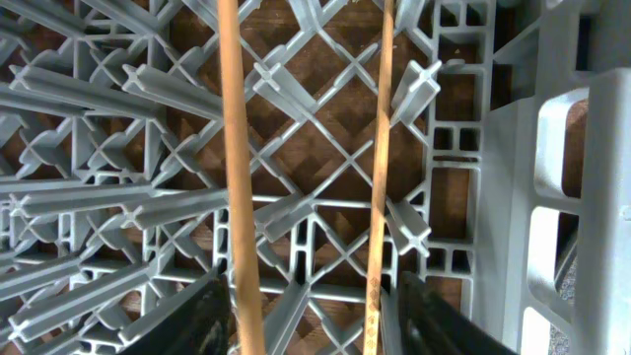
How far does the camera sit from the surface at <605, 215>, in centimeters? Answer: The surface at <605, 215> sits about 8.9 cm away.
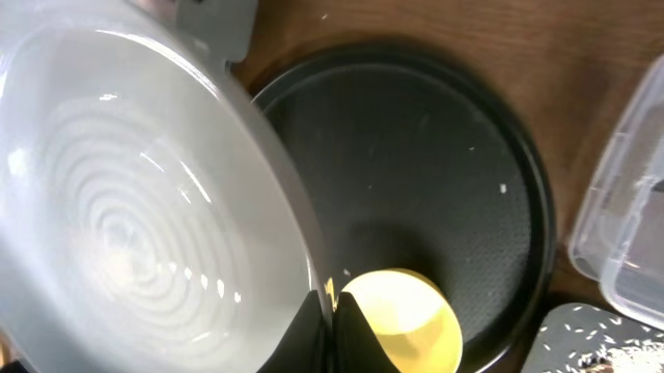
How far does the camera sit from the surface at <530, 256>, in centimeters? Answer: The surface at <530, 256> sits about 30.0 cm away.
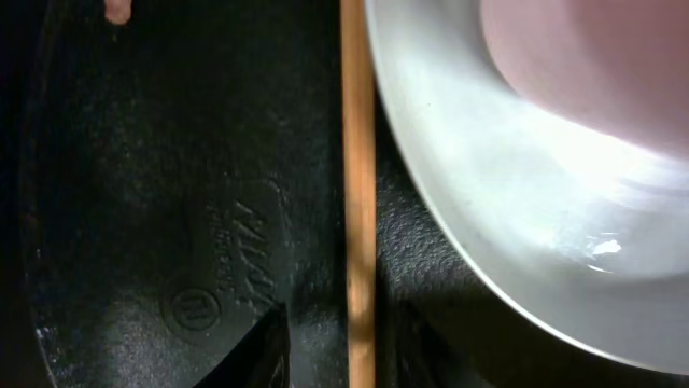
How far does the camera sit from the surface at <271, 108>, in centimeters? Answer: The surface at <271, 108> sits about 9.0 cm away.
